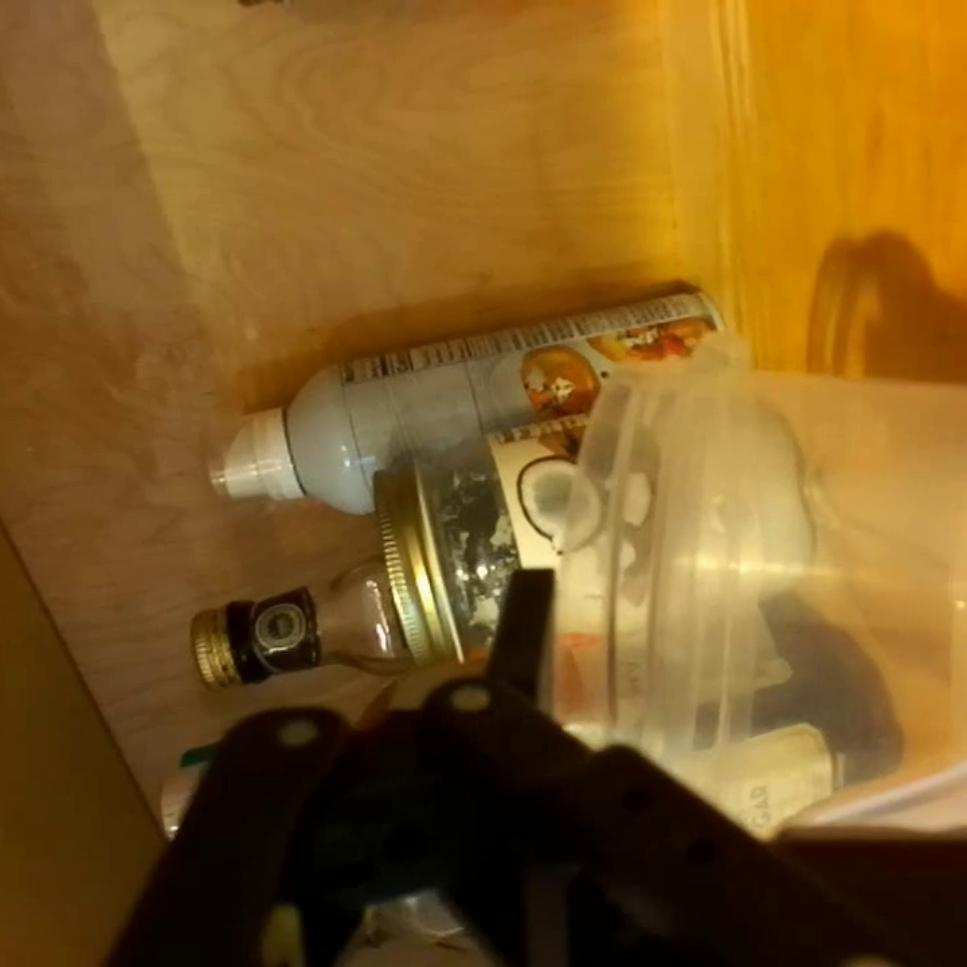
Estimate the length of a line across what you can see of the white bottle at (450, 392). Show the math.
True span ≈ 17.4 cm
Endpoints: (228, 495), (655, 298)
Span in the image = √((655 - 228)² + (495 - 298)²) = 470 px
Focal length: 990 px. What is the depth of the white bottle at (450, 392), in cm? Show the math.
Depth = focal length × true span / span in the image = 990 × 17.4 / 470 = 36.7 cm
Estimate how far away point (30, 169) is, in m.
0.332
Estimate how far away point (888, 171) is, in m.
0.231
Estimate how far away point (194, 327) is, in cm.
37.0
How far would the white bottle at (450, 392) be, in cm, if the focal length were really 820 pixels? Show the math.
Depth = focal length × true span / span in the image = 820 × 17.4 / 470 = 30.4 cm
